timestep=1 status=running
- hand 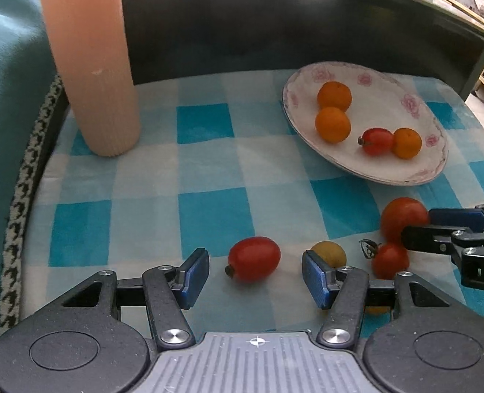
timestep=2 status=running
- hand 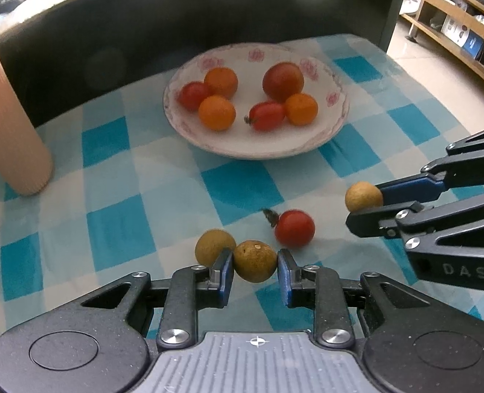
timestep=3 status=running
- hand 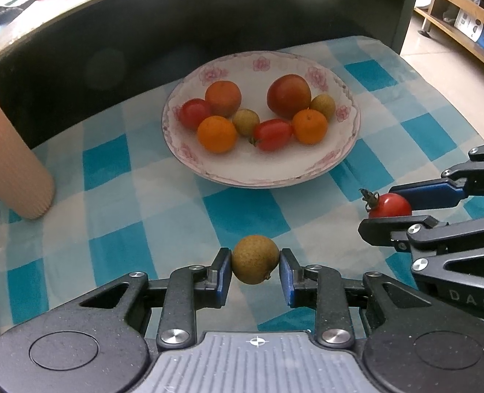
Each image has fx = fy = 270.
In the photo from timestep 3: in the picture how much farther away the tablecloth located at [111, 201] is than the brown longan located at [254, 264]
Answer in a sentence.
Depth-wise, the tablecloth located at [111, 201] exceeds the brown longan located at [254, 264] by 3.6 in.
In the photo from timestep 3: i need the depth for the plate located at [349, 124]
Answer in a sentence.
The plate located at [349, 124] appears at a camera distance of 8.8 in.
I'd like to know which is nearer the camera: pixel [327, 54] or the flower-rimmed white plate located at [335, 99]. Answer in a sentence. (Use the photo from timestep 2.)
Looking at pixel [327, 54] and the flower-rimmed white plate located at [335, 99], what sits nearer the lens is the flower-rimmed white plate located at [335, 99].
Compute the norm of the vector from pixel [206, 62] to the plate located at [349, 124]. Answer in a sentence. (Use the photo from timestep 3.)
distance from pixel [206, 62] to the plate located at [349, 124] is roughly 7.2 in
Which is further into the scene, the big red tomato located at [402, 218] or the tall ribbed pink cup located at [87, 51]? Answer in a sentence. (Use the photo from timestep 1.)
Between the big red tomato located at [402, 218] and the tall ribbed pink cup located at [87, 51], the greater distance from the camera belongs to the big red tomato.
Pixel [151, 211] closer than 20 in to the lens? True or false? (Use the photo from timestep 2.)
true
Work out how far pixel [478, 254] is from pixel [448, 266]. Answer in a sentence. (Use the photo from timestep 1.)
A straight line from pixel [478, 254] to pixel [448, 266] would be 4.4 in long.
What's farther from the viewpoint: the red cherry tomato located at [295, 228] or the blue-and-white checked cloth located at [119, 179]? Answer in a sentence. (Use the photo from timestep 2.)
Of the red cherry tomato located at [295, 228] and the blue-and-white checked cloth located at [119, 179], the one farther from the camera is the blue-and-white checked cloth.
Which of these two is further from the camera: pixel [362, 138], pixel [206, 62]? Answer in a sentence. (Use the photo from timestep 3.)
Given pixel [362, 138] and pixel [206, 62], the farther one from the lens is pixel [206, 62].
